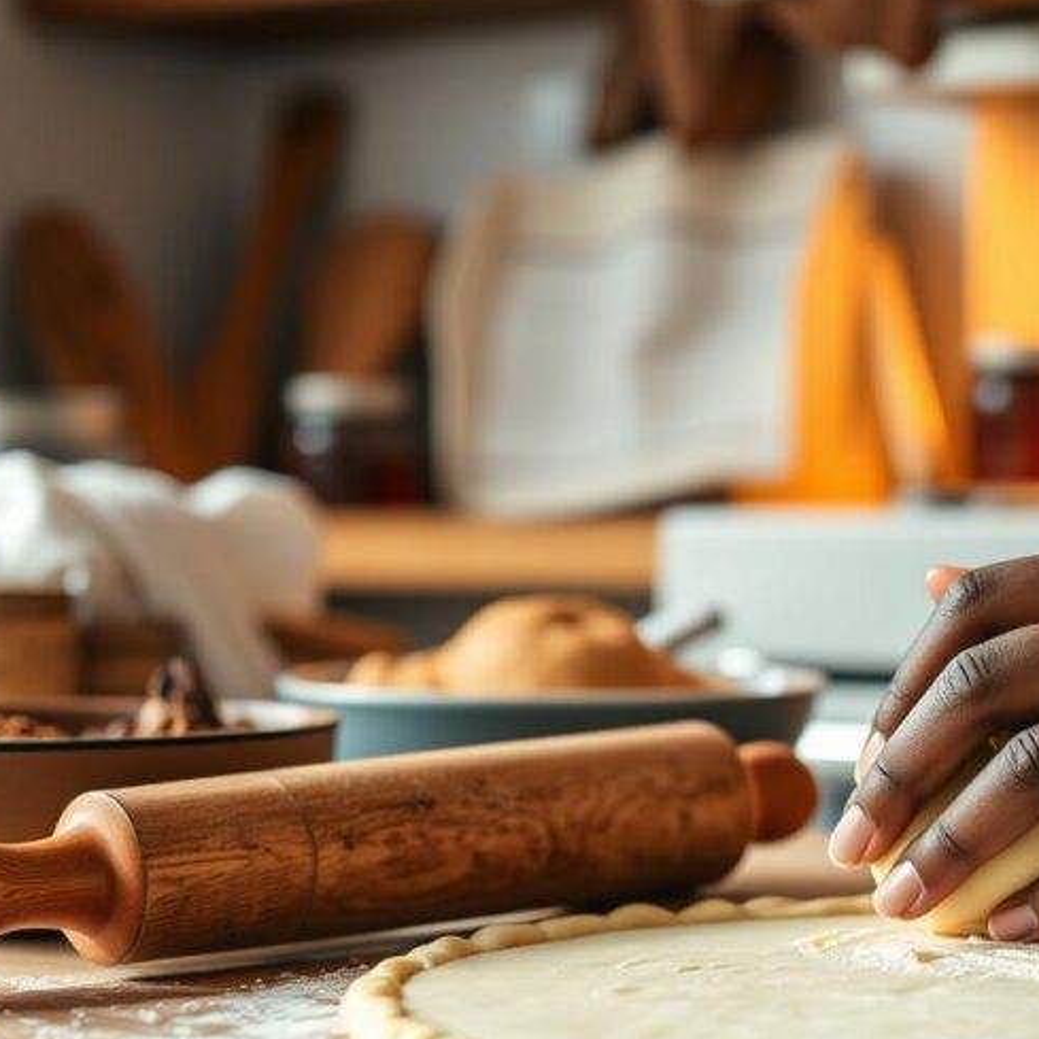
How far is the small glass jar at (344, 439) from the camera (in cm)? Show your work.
Endpoints: (286, 439), (420, 439)
Physical span ≈ 15.4 cm
Span in pixels = 420 - 286 = 134 px
Focal length ≈ 2350 px
Distance = focal length · physical span / span in pixels = 2350 · 15.4 / 134 = 270.1 cm
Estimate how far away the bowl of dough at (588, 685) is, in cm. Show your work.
Endpoints: (276, 695), (820, 675)
Physical span ≈ 25.2 cm
Span in pixels = √((820 - 276)² + (695 - 675)²) = 544 px
Distance = focal length · physical span / span in pixels = 2350 · 25.2 / 544 = 108.9 cm
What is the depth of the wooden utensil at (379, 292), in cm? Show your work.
Endpoints: (389, 210), (348, 374)
Physical span ≈ 20.8 cm
Span in pixels = √((389 - 348)² + (374 - 210)²) = 169 px
Distance = focal length · physical span / span in pixels = 2350 · 20.8 / 169 = 289.2 cm
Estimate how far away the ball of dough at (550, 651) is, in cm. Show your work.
Endpoints: (435, 670), (690, 672)
Physical span ≈ 12.0 cm
Span in pixels = √((690 - 435)² + (672 - 670)²) = 255 px
Distance = focal length · physical span / span in pixels = 2350 · 12.0 / 255 = 110.6 cm
